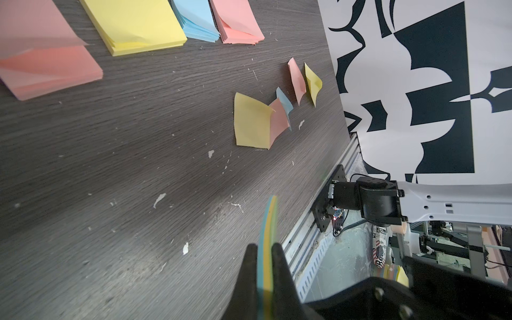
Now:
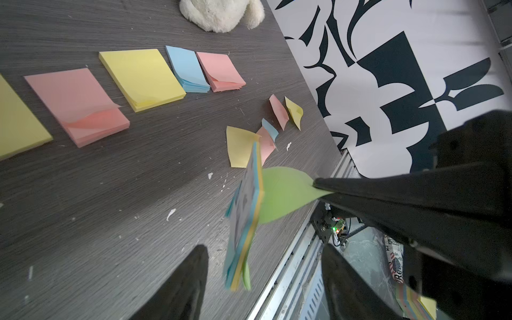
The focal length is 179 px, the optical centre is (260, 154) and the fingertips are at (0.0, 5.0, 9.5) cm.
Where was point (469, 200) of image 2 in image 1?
out of view
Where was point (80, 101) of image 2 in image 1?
[18, 26]
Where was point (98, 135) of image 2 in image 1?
[51, 86]
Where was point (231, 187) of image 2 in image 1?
[235, 168]
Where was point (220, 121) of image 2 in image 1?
[228, 84]
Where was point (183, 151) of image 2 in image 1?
[178, 120]
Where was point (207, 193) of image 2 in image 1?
[206, 175]
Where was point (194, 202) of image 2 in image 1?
[189, 185]
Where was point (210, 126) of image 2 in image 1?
[215, 90]
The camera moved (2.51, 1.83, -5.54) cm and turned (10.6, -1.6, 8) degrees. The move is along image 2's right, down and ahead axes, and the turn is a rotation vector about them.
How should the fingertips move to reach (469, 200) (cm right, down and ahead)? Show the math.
In image 1: out of view, so can't triangulate
Depth by eye ≈ 7.6 cm
Right of the camera = (x − centre x) × depth / focal length = (469 − 260) × 7.6 / 179 = 8.9 cm
Down from the camera = (y − centre y) × depth / focal length = (200 − 154) × 7.6 / 179 = 2.0 cm
Offset = (right, down, depth) − fingertips = (8.9, 2.0, 7.6) − (0.0, 5.0, 9.5) = (8.9, -3.0, -1.9) cm
Between the fingers? no
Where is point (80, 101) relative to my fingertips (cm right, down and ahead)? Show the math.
In image 1: (18, 26)
Lens distortion: small
With the camera's turn undone = (18, 26) rotated by (-10.6, 1.6, -8) degrees = (40, 103)
Shift in x = 40 − 80 = -40 px
Pixels from centre = 40 − 260 = -220 px
Depth = (focal length × move right − pixels from centre × move ahead) / shift = (179 × 2.51 − (-220) × (-5.54)) / (-40) = (449.29 − 1218.8) / (-40) = -769.51 / (-40) = 19.2 cm
Right of the camera ≈ -19.3 cm
Down from the camera ≈ -5.3 cm
Offset = (right, down, depth) − fingertips = (-19.3, -5.3, 19.2) − (0.0, 5.0, 9.5) = (-19.3, -10.3, 9.7) cm
Between the fingers? no
